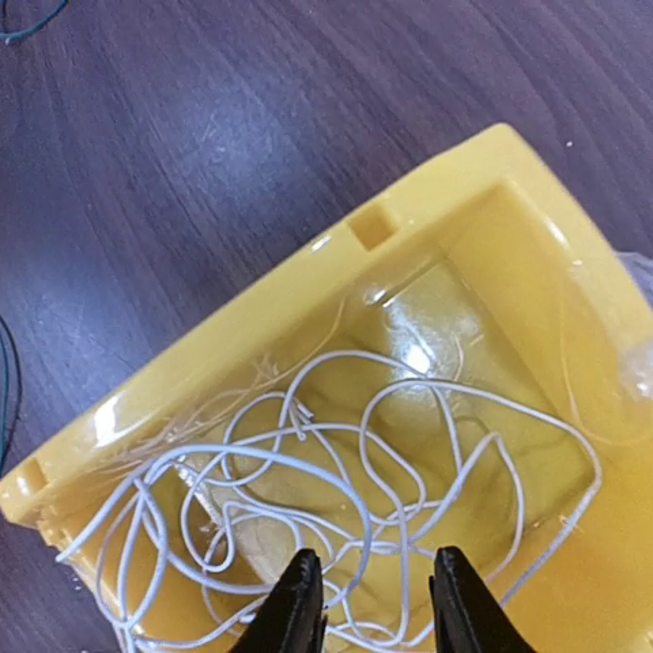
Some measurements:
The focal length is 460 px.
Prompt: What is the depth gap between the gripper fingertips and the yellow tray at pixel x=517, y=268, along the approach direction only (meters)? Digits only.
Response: 0.036

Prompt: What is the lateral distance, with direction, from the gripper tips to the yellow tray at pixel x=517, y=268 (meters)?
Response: 0.032 right

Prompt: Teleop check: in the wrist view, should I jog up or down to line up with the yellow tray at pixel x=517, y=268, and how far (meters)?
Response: 0.058 up

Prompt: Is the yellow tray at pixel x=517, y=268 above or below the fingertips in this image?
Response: above

